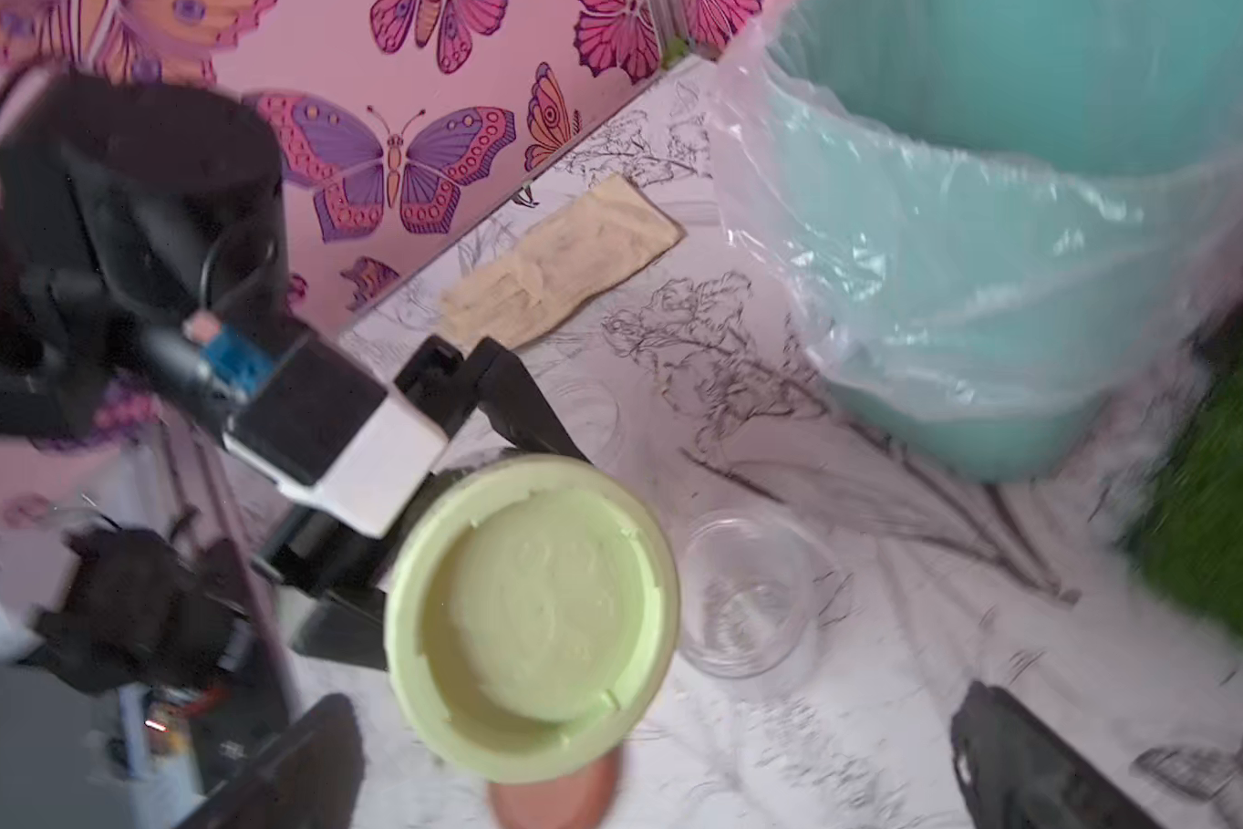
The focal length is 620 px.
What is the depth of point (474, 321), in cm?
62.5
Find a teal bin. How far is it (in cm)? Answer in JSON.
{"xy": [1023, 121], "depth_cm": 40.9}
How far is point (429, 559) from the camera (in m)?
0.162
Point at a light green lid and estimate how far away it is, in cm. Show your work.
Pixel: (537, 588)
Endpoints: (403, 547), (656, 691)
Size in the image = √((656 - 403)² + (691 - 547)²) = 291 px
Real size ≈ 8.1 cm
Depth = focal length · real size / size in the image = 620 · 8.1 / 291 = 17.3 cm
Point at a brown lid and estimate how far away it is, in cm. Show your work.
Pixel: (549, 816)
Endpoints: (499, 827), (615, 793)
Size in the image = √((615 - 499)² + (827 - 793)²) = 121 px
Real size ≈ 7.1 cm
Depth = focal length · real size / size in the image = 620 · 7.1 / 121 = 36.4 cm
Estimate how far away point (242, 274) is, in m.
0.203
